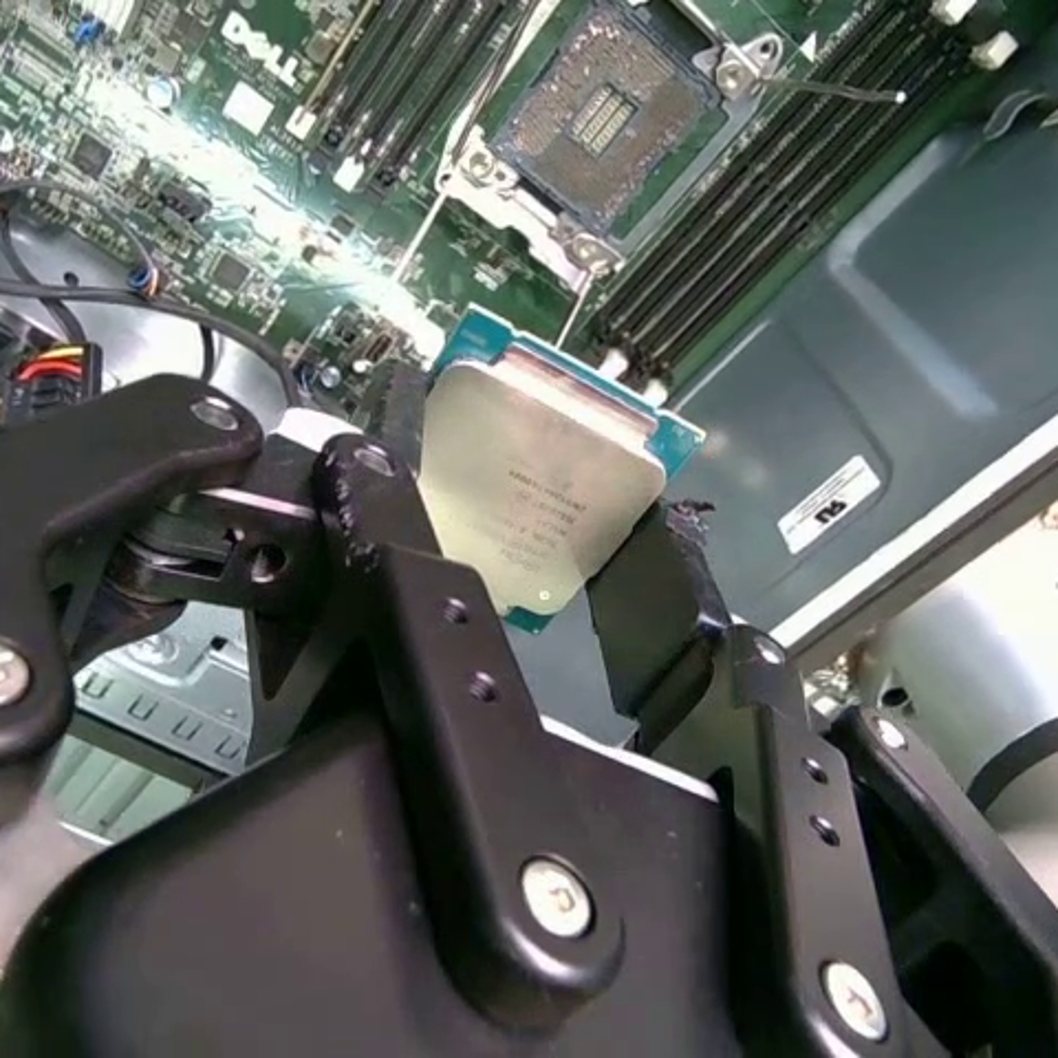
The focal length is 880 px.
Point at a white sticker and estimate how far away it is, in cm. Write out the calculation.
Location: (854, 483)
Opposite edges: (785, 541), (870, 470)
Apparent size = sqrt((870 - 785)**2 + (541 - 470)**2) = 111 px
Actual size ~ 2.9 cm
Distance = focal length * actual size / apparent size = 880 * 2.9 / 111 = 23.0 cm
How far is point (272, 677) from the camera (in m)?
0.105
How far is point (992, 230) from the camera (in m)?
0.249
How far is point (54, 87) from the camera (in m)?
0.283
